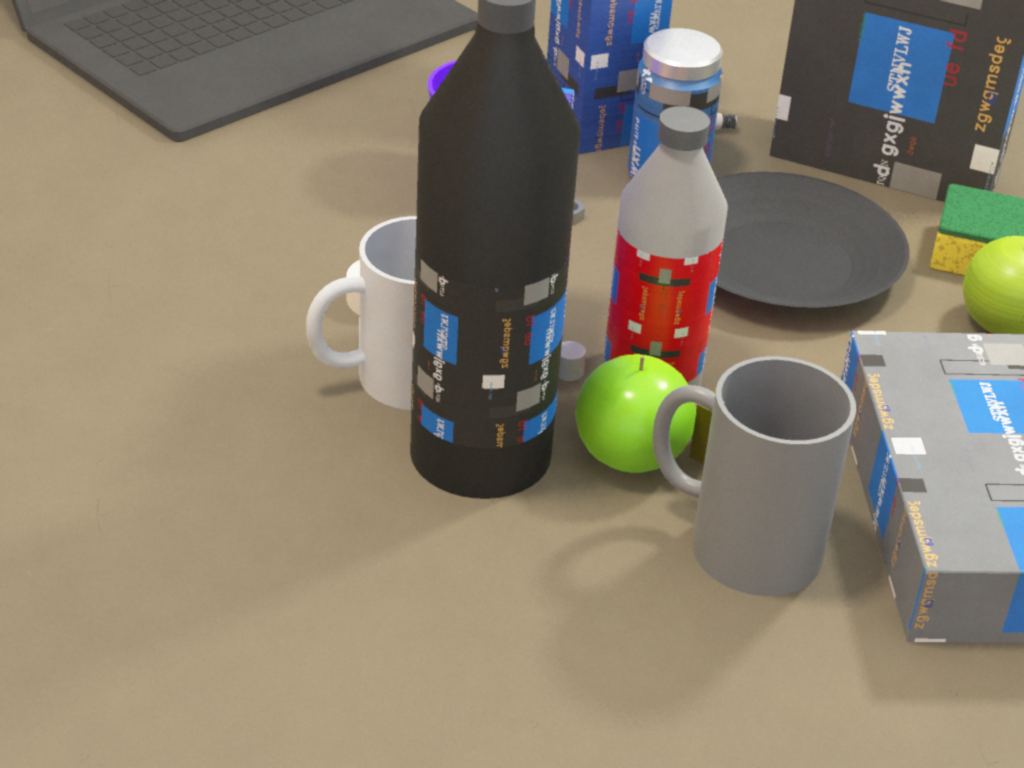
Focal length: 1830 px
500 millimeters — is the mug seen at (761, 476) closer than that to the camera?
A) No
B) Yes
A
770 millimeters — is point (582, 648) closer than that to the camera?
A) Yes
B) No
B
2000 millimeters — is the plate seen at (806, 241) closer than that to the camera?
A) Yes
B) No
A
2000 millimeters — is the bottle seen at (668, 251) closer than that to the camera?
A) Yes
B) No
A
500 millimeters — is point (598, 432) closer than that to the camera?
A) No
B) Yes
A
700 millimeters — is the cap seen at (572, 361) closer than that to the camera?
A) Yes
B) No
B
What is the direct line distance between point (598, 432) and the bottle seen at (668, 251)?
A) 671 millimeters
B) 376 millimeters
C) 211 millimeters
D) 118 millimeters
D
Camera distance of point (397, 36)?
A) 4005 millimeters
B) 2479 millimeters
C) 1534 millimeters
C
